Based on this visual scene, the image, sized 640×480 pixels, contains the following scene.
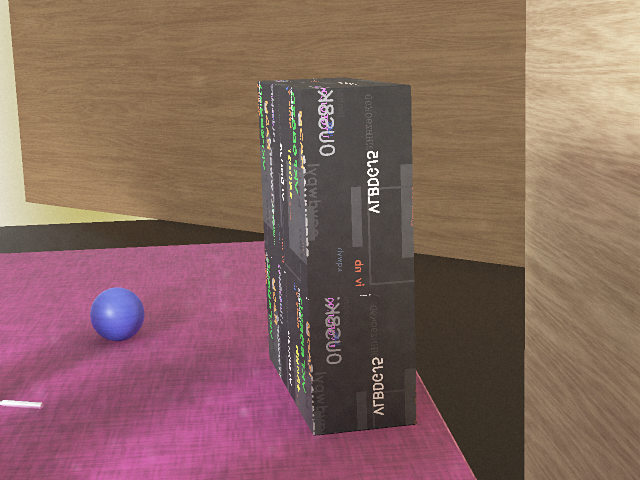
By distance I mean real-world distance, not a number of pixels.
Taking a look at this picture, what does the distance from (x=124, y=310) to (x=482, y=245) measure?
3.17 meters

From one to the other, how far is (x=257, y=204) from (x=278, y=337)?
3927 millimetres

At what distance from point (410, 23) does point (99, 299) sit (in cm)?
328.4

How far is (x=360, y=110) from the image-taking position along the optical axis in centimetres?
55.0

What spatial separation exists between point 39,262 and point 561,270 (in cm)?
53.4

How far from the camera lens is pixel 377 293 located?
0.57 metres

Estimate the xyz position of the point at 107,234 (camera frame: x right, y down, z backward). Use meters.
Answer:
(-0.954, -0.025, -4.690)

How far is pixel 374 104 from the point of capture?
551mm

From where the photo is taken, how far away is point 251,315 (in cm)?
83.9

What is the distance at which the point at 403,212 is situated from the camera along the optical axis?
565 millimetres

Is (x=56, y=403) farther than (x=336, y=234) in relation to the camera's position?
Yes

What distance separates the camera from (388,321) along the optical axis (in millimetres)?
574

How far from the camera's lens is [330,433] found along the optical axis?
0.58 metres

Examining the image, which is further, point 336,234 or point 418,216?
point 418,216

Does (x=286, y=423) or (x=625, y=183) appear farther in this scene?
(x=625, y=183)

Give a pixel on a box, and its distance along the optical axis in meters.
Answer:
(340, 249), 0.561 meters

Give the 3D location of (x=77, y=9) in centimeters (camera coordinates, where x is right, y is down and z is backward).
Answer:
(-120.8, -114.8, -520.5)

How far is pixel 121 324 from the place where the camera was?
75.9 centimetres
